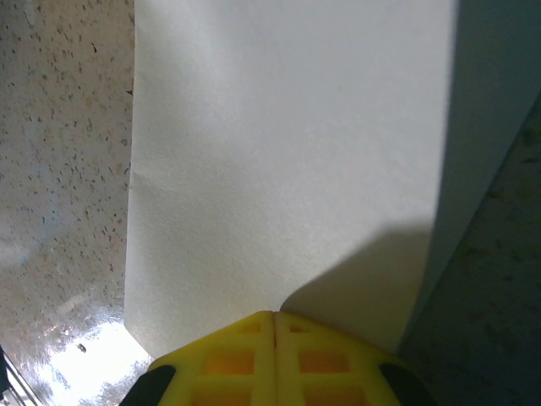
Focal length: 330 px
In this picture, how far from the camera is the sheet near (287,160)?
~8 cm
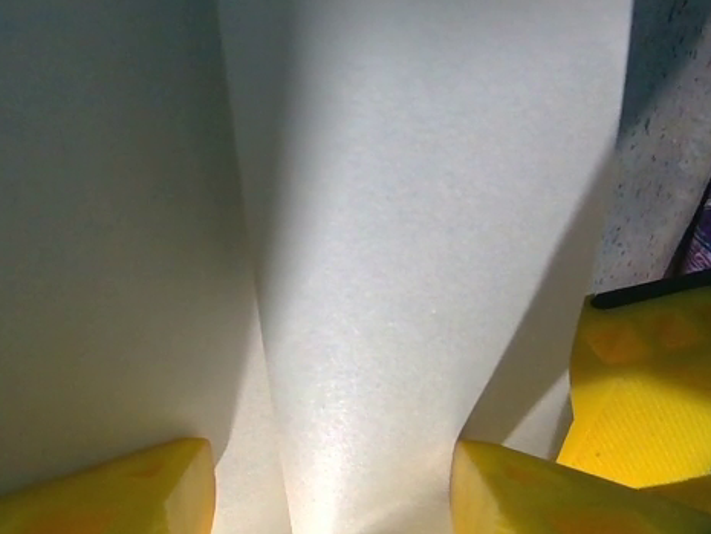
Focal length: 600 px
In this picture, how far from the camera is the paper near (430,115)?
~8 cm
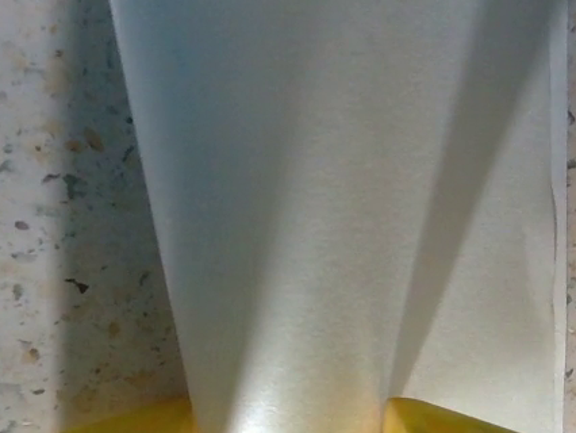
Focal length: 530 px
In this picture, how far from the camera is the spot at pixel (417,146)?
~10 cm
